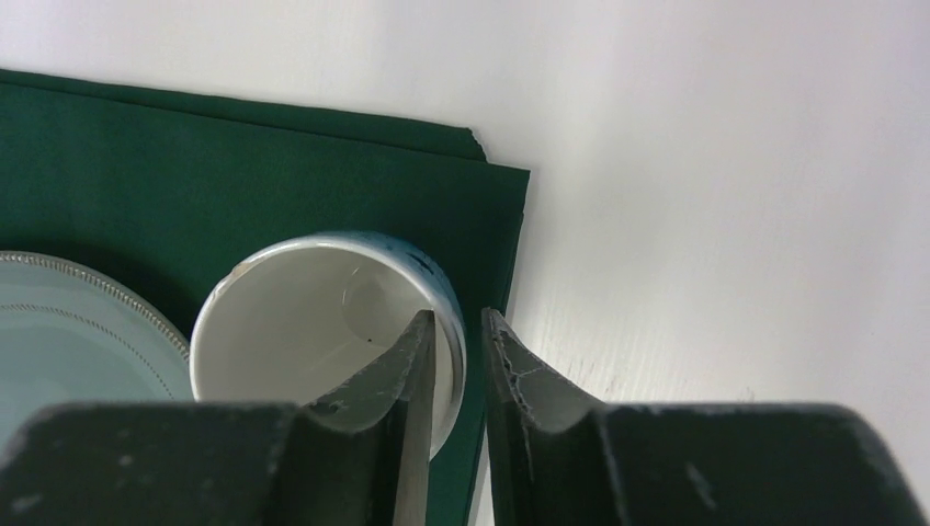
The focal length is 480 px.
Q: Where would the green cloth near (159, 181) land, bottom or top, once the image is given a quarter-turn clockwise?
A: top
Q: Should a rope on the mug near (312, 307) be pulled leftwards to centre it in the frame?
A: no
Q: Should the operator aim the camera further right or left to push the mug near (312, 307) out of the frame sooner?
A: right
Q: Starting from the middle of the photo, should the arm slide left or right to avoid the green cloth near (159, 181)?
A: right
